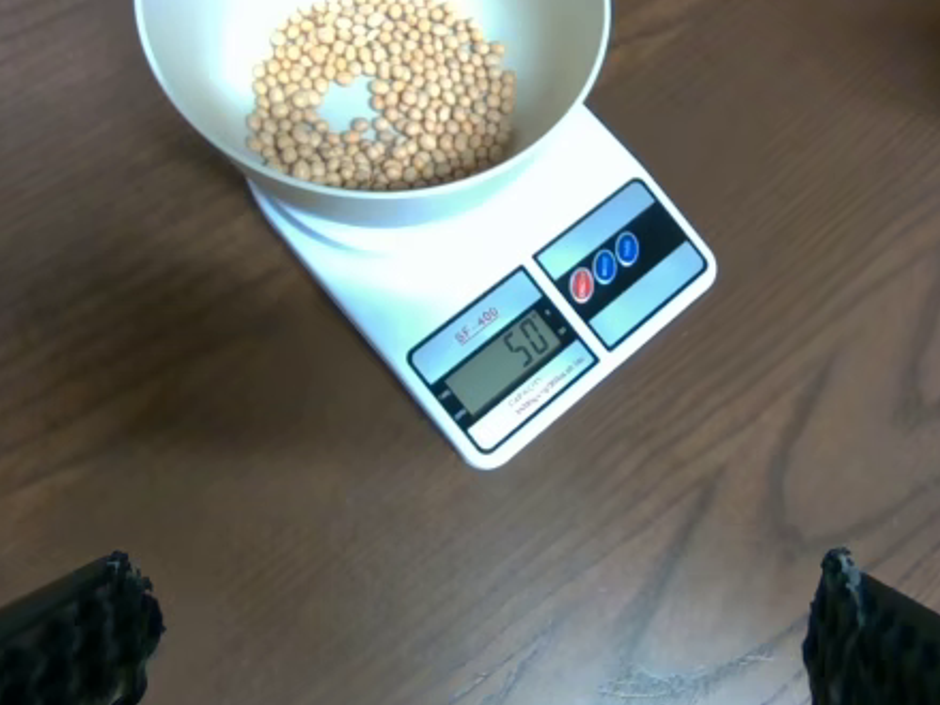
In the eye-in-hand camera, how far vertically is the white bowl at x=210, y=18 from the gripper's approach line?
Options: up 7.5 cm | down 7.5 cm
up 7.5 cm
Give me the side offset to the scale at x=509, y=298, measured from the fingertips.
Right 1.0 cm.
Relative to the gripper, how far over to the left or right is the white bowl?
Options: right 10.8 cm | left 10.8 cm
left 10.8 cm
How deep is the scale relative to the fingertips, in the gripper's pointing direction?
Options: 10.8 cm | 42.8 cm | 21.5 cm | 85.0 cm
21.5 cm
